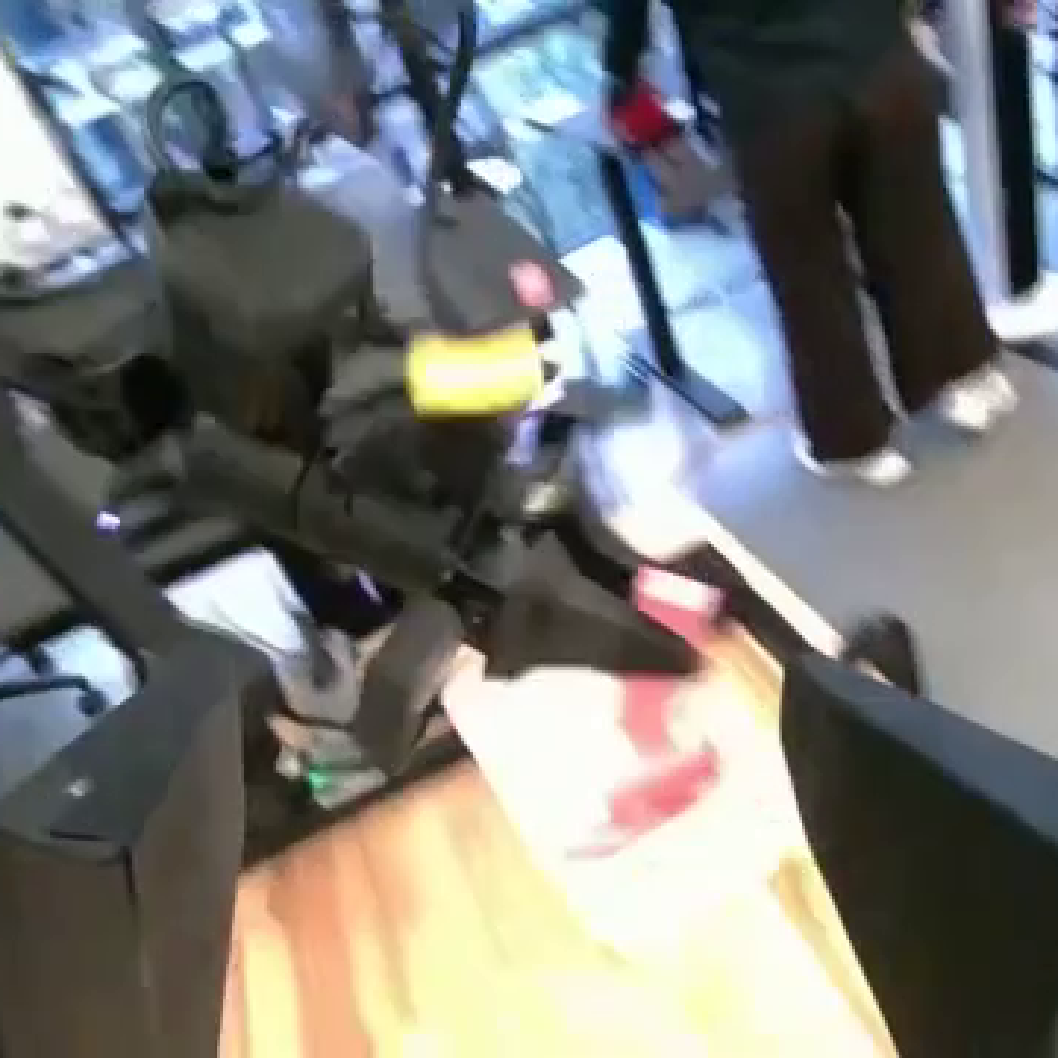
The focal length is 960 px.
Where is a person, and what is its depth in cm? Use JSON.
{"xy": [859, 204], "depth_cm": 183.4}
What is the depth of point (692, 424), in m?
2.59
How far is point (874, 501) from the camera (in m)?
2.08
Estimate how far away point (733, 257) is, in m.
3.27
